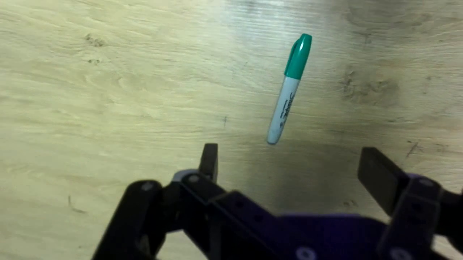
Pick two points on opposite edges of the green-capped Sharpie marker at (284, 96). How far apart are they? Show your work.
True size ≈ 14.4 cm
Edge pixels: (269, 143), (306, 34)
Apparent size = √((306 − 269)² + (143 − 34)²) = 115 px
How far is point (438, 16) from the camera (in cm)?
29.2
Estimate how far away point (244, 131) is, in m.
0.362
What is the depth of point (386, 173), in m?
0.130
